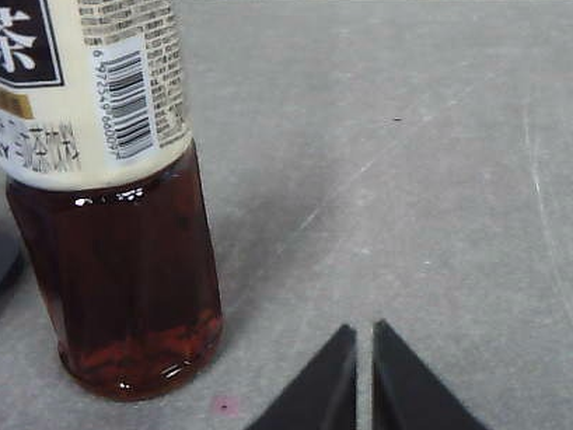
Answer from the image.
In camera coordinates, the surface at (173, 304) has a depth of 24.1cm.
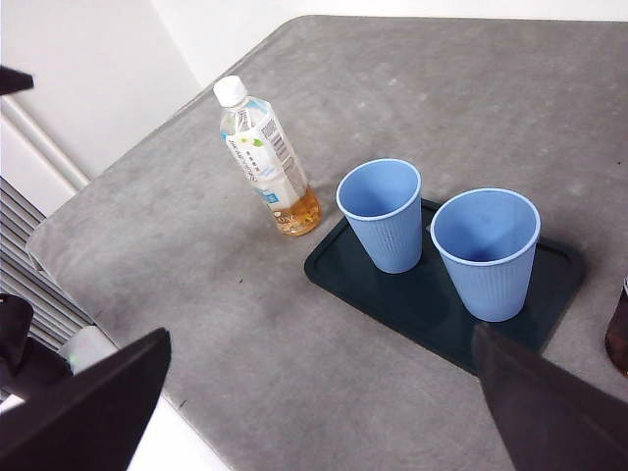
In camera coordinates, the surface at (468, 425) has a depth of 37.2cm.
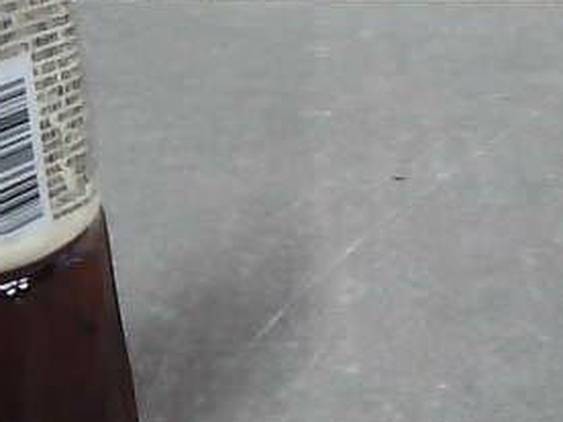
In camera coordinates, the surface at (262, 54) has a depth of 59.5cm.
